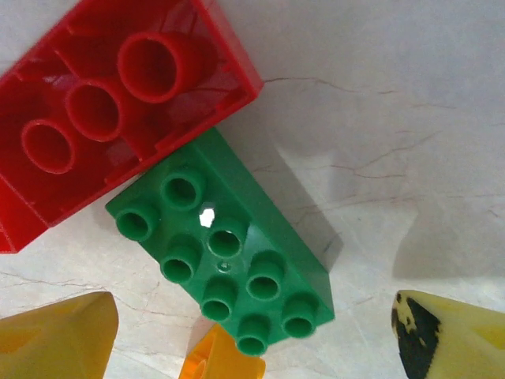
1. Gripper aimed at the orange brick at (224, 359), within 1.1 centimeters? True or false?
False.
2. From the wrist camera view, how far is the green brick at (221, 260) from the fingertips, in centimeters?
I'd put it at 2.1 centimeters.
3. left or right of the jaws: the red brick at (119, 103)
The answer is left.
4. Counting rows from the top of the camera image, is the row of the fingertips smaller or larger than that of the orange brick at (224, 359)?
The row number is smaller for the fingertips.
